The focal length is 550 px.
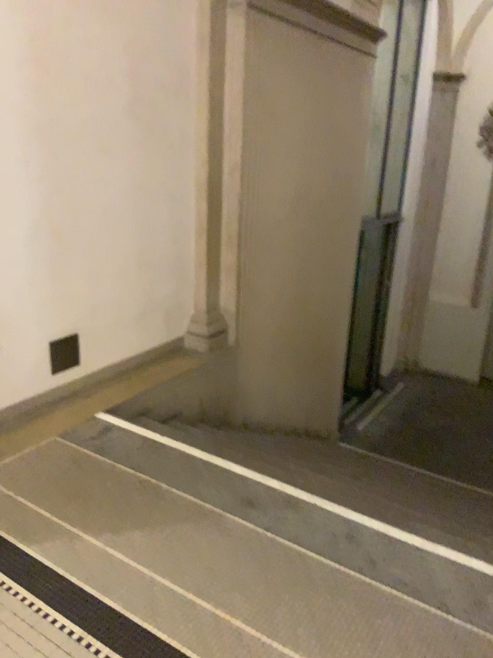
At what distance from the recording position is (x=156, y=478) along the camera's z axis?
258 cm

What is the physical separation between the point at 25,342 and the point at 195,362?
1.31 metres

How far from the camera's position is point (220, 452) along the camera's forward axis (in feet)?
9.72

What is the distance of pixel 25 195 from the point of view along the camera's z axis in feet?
9.26

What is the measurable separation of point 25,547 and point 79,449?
70 centimetres

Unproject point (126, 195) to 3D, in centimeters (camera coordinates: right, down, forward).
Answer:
(-76, -82, 343)

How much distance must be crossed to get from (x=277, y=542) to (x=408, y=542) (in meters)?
0.53

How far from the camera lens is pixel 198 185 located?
3.94 m

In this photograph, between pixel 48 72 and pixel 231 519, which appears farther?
pixel 48 72

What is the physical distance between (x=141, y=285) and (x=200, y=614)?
91.6 inches

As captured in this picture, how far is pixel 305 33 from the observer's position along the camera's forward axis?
427cm

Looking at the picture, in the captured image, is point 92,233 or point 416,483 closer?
point 92,233

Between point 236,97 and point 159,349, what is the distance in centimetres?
185

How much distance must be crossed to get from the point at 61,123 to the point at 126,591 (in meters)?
2.30

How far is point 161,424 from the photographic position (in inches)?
141

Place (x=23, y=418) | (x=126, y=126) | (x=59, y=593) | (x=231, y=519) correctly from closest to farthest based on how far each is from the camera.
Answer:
1. (x=59, y=593)
2. (x=231, y=519)
3. (x=23, y=418)
4. (x=126, y=126)

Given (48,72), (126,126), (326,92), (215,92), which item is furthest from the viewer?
(326,92)

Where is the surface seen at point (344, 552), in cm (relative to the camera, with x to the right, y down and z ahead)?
(38, 88, 215)

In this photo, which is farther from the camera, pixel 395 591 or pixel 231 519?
pixel 231 519

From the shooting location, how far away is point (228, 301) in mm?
4246

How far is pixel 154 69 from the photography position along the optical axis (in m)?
3.41

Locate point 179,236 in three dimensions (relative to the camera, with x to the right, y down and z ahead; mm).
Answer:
(-490, -654, 3971)

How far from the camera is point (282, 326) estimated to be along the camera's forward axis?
493cm
